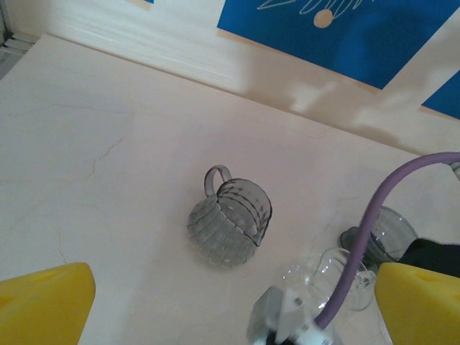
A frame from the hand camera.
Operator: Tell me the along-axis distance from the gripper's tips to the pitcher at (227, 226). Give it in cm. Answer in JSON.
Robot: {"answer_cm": 21.1}
